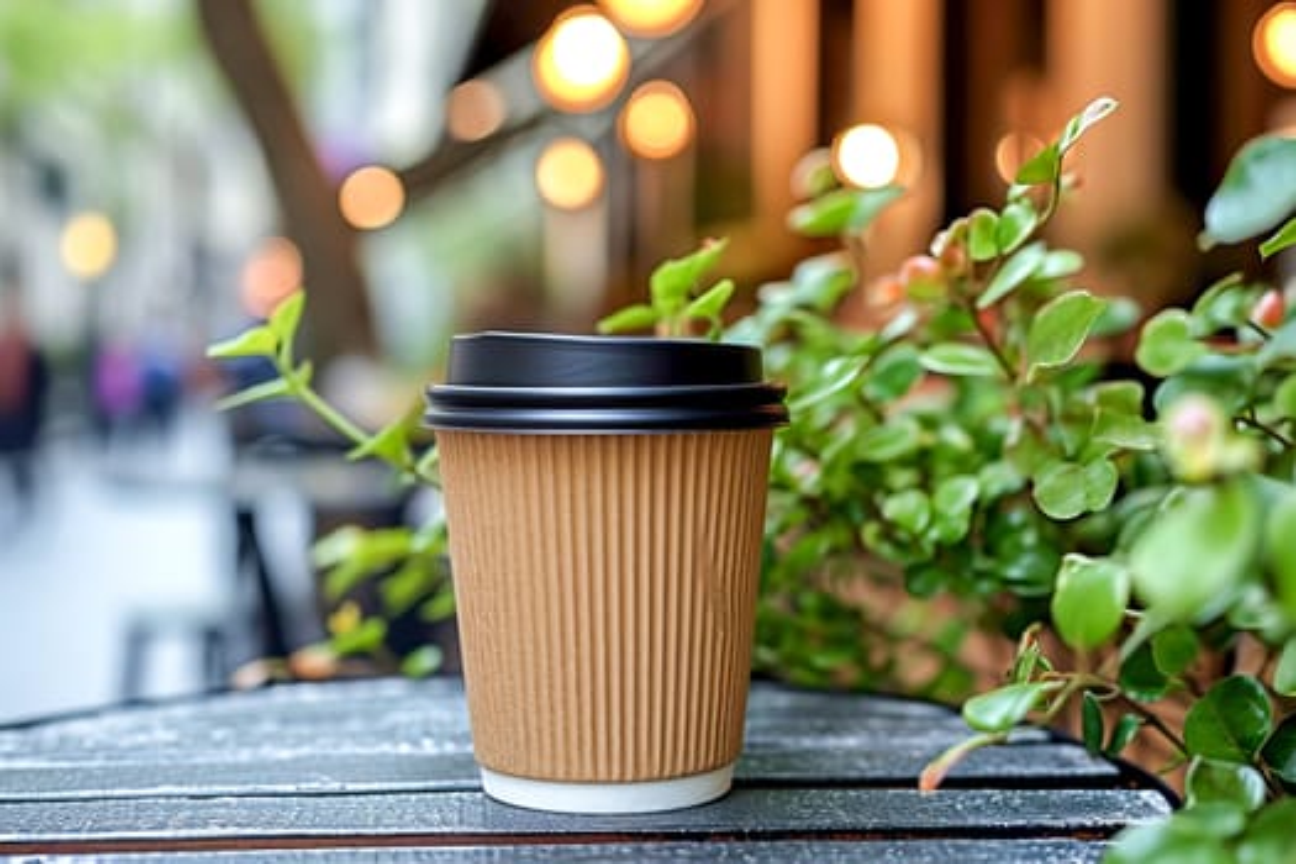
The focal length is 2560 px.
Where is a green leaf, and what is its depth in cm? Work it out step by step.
Position in the image: (1196, 551)
Edges: (1151, 608), (1245, 490)
Span in the image = √((1245 − 1151)² + (608 − 490)²) = 151 px
Physical span ≈ 2.8 cm
Distance = focal length × physical span ÷ span in the image = 2560 × 2.8 ÷ 151 = 47.5 cm
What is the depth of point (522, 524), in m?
0.641
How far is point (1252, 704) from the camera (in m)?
0.611
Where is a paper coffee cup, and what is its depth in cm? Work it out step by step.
Position in the image: (606, 561)
Edges: (601, 339), (610, 808)
Span in the image = √((610 − 601)² + (808 − 339)²) = 469 px
Physical span ≈ 11.8 cm
Distance = focal length × physical span ÷ span in the image = 2560 × 11.8 ÷ 469 = 64.4 cm
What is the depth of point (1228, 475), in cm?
48.2
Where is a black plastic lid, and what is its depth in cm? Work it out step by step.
Position in the image: (601, 386)
Edges: (433, 386), (781, 388)
Span in the image = √((781 − 433)² + (388 − 386)²) = 348 px
Physical span ≈ 8.5 cm
Distance = focal length × physical span ÷ span in the image = 2560 × 8.5 ÷ 348 = 62.5 cm
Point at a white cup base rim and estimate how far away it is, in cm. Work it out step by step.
Position in the image: (608, 793)
Edges: (487, 793), (726, 791)
Span in the image = √((726 − 487)² + (793 − 791)²) = 239 px
Physical span ≈ 6.1 cm
Distance = focal length × physical span ÷ span in the image = 2560 × 6.1 ÷ 239 = 65.3 cm
